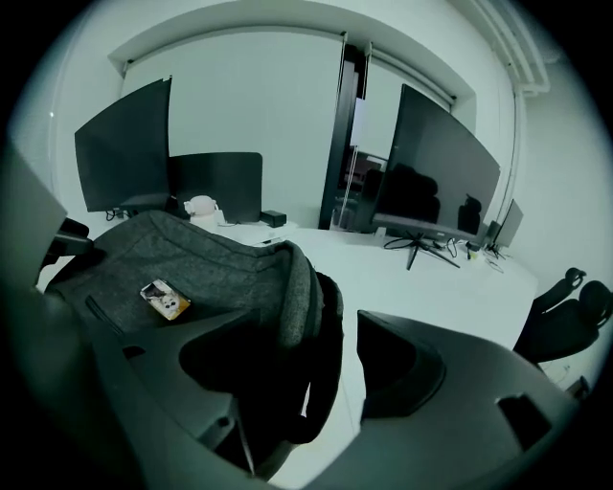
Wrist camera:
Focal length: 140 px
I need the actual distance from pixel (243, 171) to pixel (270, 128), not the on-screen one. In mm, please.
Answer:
277
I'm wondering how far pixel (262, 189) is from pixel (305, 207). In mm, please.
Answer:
214
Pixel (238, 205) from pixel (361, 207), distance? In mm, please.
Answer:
434
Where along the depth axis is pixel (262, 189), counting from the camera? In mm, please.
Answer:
628
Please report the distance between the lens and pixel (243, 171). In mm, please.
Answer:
415
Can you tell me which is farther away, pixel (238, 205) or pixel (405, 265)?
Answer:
pixel (238, 205)
